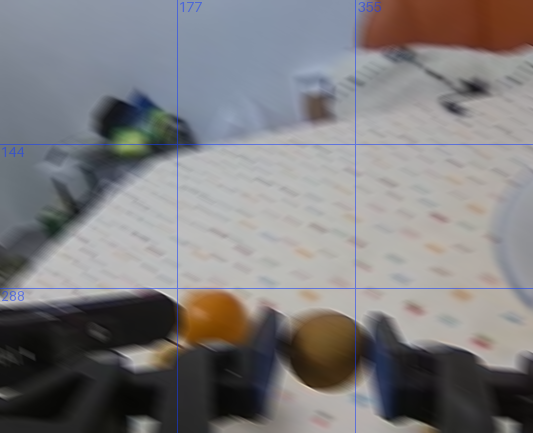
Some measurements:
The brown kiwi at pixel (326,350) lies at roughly 0.12 m from the camera.
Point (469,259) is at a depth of 0.27 m.
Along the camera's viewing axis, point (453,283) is 0.26 m out.
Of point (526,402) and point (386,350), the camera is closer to point (526,402).
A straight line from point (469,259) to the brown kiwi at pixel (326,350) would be 0.18 m long.
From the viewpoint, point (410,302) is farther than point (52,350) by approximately 0.13 m.
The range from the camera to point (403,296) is 0.27 m.
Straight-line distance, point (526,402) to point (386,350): 0.03 m.
